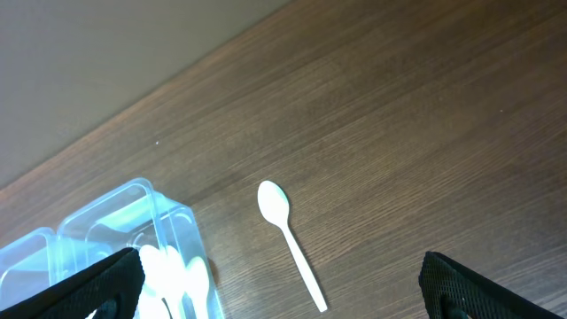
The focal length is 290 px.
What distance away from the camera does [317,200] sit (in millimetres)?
357

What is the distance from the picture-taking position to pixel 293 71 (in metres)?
0.44

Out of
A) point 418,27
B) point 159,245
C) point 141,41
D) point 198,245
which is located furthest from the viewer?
point 141,41

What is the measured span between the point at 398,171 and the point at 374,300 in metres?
0.15

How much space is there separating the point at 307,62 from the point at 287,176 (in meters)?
0.18

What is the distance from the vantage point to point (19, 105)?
426mm

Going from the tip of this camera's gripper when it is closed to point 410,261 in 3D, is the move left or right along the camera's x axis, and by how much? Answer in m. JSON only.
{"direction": "right", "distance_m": 0.139}

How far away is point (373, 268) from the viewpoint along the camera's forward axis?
313mm

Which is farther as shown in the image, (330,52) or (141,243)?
(330,52)

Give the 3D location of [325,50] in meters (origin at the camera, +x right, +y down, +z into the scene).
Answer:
(0.068, -0.164, 0.435)

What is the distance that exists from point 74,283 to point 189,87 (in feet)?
1.50

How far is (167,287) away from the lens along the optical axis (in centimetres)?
35.7

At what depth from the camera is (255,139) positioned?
413 millimetres

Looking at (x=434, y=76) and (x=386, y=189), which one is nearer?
(x=386, y=189)

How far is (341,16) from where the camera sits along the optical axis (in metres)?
0.45

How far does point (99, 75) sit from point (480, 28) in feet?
1.82

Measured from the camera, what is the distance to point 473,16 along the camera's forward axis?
387 millimetres

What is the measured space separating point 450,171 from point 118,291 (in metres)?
0.34

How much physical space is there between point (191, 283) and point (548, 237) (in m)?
0.39

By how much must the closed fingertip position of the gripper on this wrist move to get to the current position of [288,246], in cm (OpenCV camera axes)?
(0.9, 7.2, 25.2)

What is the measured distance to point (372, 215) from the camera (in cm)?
33.3

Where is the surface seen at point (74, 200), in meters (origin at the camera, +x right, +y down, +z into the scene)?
(-0.338, 0.070, 0.468)

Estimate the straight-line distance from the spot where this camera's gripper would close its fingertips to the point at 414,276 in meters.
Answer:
0.26

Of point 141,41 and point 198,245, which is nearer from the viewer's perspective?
point 198,245

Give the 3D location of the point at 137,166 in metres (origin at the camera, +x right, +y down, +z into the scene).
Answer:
(-0.228, 0.012, 0.456)

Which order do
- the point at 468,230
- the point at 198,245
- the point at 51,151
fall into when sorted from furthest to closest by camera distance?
the point at 51,151 > the point at 198,245 > the point at 468,230

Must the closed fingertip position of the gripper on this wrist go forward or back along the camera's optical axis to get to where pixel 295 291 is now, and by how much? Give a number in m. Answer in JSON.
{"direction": "forward", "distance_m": 0.232}
